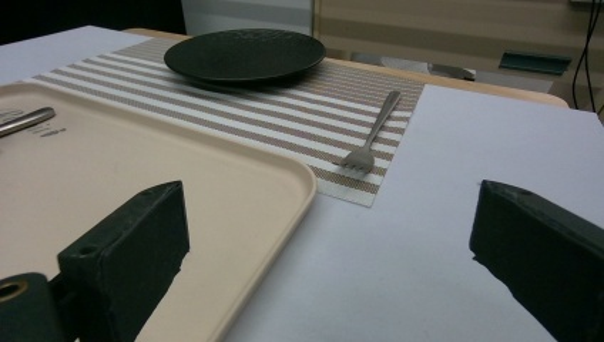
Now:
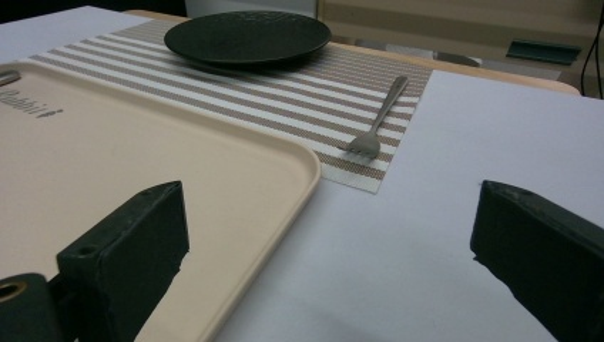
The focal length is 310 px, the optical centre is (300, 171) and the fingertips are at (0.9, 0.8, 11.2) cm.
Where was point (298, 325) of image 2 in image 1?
[297, 336]
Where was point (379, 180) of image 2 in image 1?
[373, 194]
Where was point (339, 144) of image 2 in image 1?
[335, 159]
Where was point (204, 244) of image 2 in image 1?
[204, 257]
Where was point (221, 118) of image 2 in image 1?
[219, 135]
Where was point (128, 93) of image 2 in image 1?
[128, 111]
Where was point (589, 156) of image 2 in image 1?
[578, 166]
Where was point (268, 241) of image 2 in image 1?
[266, 255]
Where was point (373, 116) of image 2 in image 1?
[367, 131]
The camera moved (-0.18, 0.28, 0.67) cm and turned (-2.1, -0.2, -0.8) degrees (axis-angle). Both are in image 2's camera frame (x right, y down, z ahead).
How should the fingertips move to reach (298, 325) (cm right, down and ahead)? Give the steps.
Match in image 1: (297, 336)
Lens distortion: small
With the camera's turn undone = (297, 336) rotated by (2.1, 0.2, 0.8) degrees = (296, 322)
Shift in y = 322 - 325 = -3 px, too small to triangulate
Depth: about 13.9 cm
Right of the camera = (x - centre x) * depth / focal length = (298 - 300) * 13.9 / 310 = -0.1 cm
Down from the camera = (y - centre y) * depth / focal length = (325 - 171) * 13.9 / 310 = 6.9 cm
From the fingertips = (right, down, depth) - fingertips = (-0.1, 6.9, 13.9) - (0.9, 0.8, 11.2) = (-1.0, 6.1, 2.7) cm
Between the fingers? no
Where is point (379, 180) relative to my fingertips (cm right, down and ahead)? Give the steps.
Match in image 1: (373, 194)
Lens distortion: small
With the camera's turn undone = (373, 194) rotated by (2.1, 0.2, 0.8) degrees = (374, 184)
Shift in x = 374 - 379 = -5 px, too small to triangulate
Depth: about 21.6 cm
Right of the camera = (x - centre x) * depth / focal length = (379 - 300) * 21.6 / 310 = 5.5 cm
Down from the camera = (y - centre y) * depth / focal length = (180 - 171) * 21.6 / 310 = 0.6 cm
From the fingertips = (right, down, depth) - fingertips = (5.5, 0.6, 21.6) - (0.9, 0.8, 11.2) = (4.6, -0.2, 10.4) cm
Between the fingers? no
